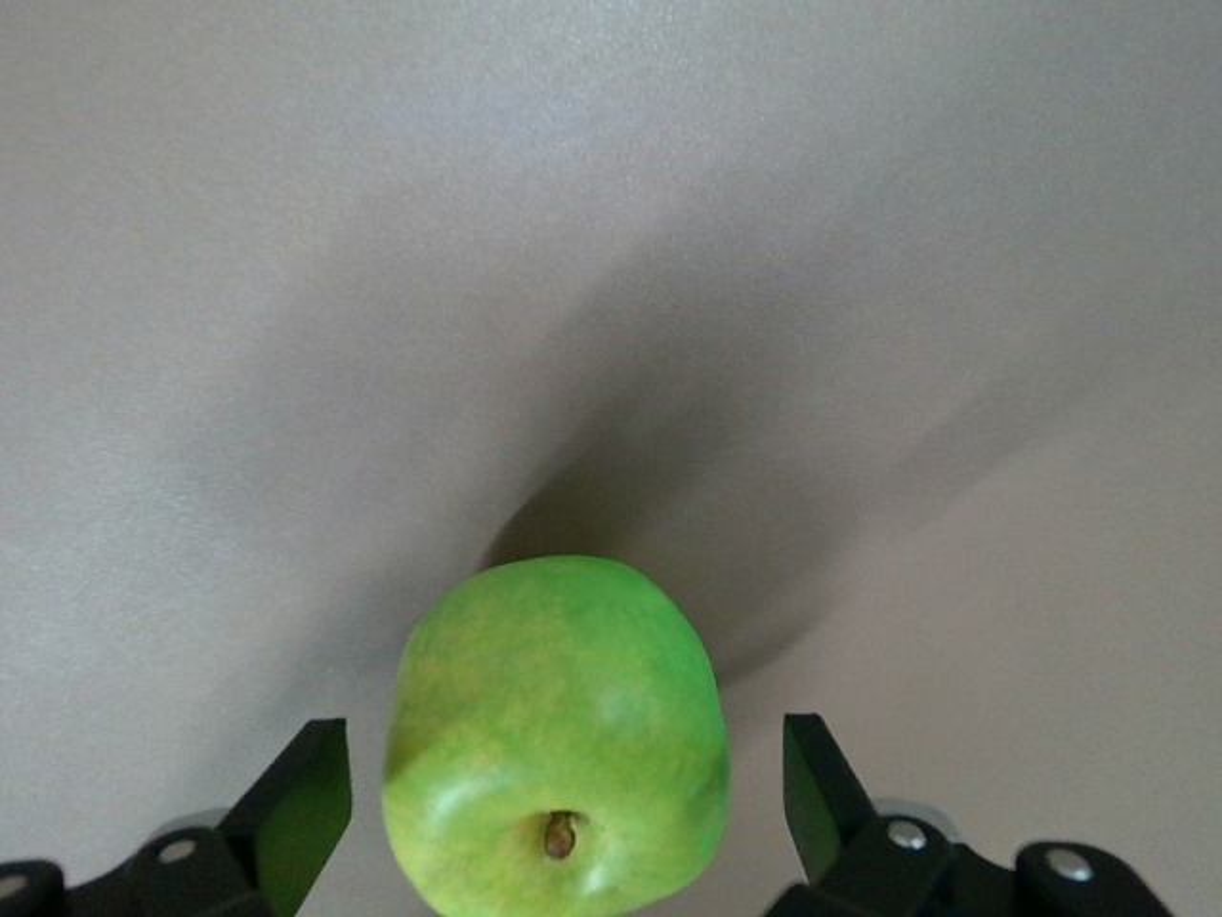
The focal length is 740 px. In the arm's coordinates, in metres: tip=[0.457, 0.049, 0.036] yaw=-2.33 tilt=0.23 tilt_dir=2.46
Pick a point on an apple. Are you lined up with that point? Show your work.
Apple: at (558, 774)
Going straight down, the gripper lands at: (566, 730)
Offset right in the image ≈ -0.001 m
Offset up in the image ≈ 0.005 m (measured in the arm's xy plane; from this camera angle, the point appears below the landing spot)
Image right, in the arm's axes = (cos(yaw), sin(yaw)) = (cos(-2.33), sin(-2.33)) = (-0.688, -0.725)
Image up, in the arm's axes = (-sin(yaw), cos(yaw)) = (0.725, -0.688)
Move = offset right * image right + offset up * image up = -0.001 * (-0.688, -0.725) + 0.005 * (0.725, -0.688) = (0.004, -0.003) m
New position = tip + move = (0.457, 0.049) + (0.004, -0.003) = (0.461, 0.046) m
Distance to move = sqrt(0.004^2 + (-0.003)^2) = 0.005 m
Lined up (within 0.02 m)? 0.005 < 0.02, so yes
